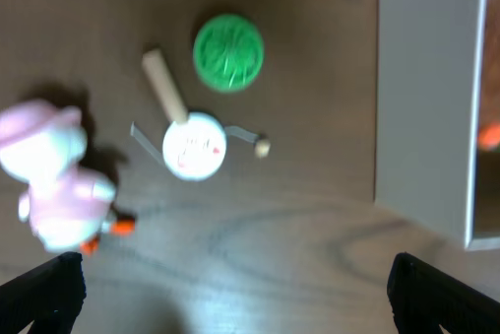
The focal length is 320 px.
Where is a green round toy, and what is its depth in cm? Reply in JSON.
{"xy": [227, 42], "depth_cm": 22.8}
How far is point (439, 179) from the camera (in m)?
0.210
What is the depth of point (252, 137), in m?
0.269
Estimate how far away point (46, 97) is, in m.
0.244
